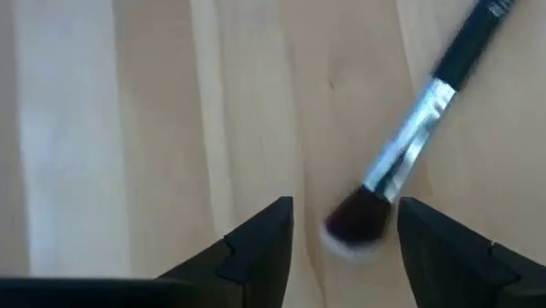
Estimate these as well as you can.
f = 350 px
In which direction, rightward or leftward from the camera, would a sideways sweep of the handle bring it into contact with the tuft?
leftward
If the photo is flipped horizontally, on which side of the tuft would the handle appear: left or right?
left
